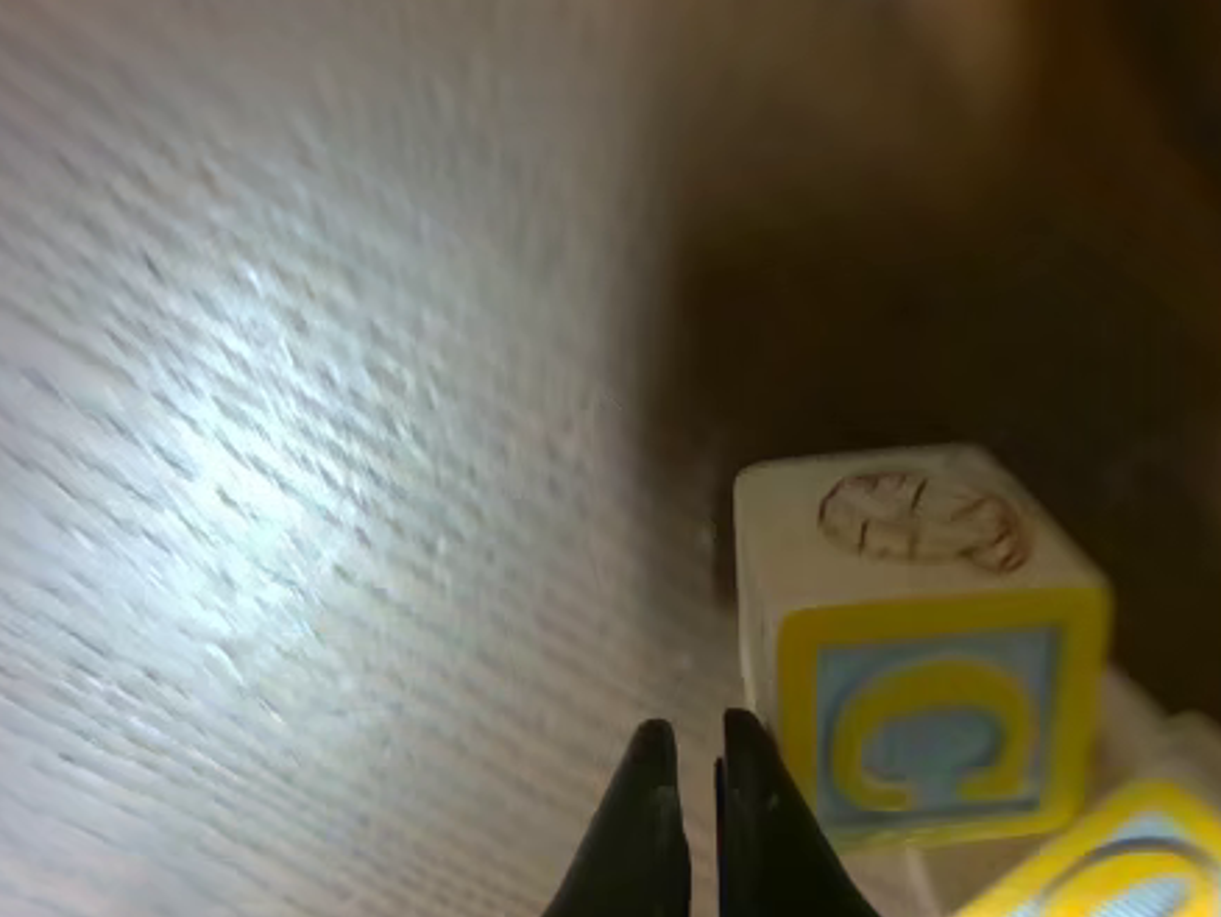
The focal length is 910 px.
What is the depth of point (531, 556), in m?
0.109
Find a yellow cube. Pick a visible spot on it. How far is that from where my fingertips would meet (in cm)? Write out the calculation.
Where the fingertips would meet: at (672, 793), depth ≈ 9.5 cm
Yellow cube: at (921, 592), depth ≈ 8.4 cm
Forward = object depth - fingertip depth = 8.4 - 9.5 = -1.1 cm
Right of the fingertips ≈ 2.3 cm
Down from the fingertips ≈ -2.3 cm
Straight-line distance = √(forward² + right² + down²) = √((-1.1)² + 2.3² + (-2.3)²) = 3.4 cm
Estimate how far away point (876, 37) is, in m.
0.089
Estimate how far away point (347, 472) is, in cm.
10.4
